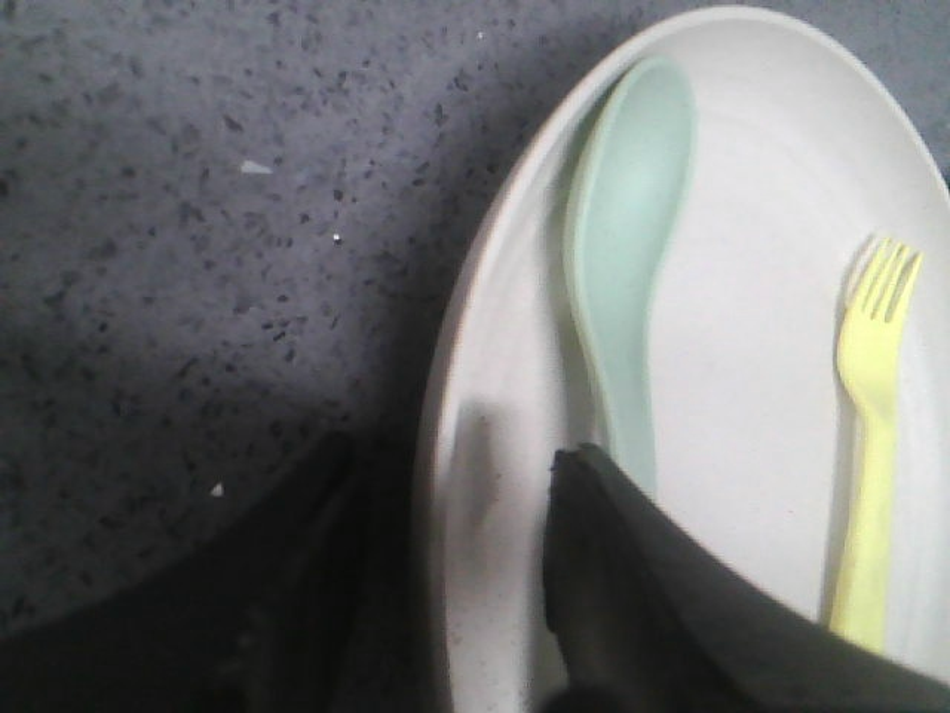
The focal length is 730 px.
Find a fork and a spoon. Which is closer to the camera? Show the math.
Fork: pixel (872, 431), depth: about 21.8 cm
Spoon: pixel (630, 253), depth: about 15.3 cm
Compare the depths: 15.3 < 21.8
Answer: spoon
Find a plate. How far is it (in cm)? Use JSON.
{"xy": [774, 192], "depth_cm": 20.8}
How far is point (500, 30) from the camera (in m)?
0.162
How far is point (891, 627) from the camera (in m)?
0.229
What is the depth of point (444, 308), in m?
0.145
